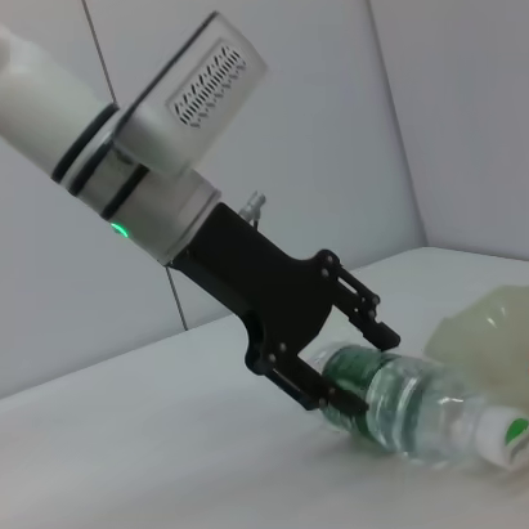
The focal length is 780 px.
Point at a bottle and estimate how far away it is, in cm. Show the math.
Location: (425, 416)
Edges: (406, 458), (439, 365)
Apparent size = √((439 − 406)² + (458 − 365)²) = 99 px
True size ≈ 5.8 cm
Distance from the camera = focal length × true size / apparent size = 780 × 5.8 / 99 = 45.7 cm
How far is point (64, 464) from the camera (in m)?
0.633
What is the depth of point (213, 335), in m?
0.876
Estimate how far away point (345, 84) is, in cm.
97.0
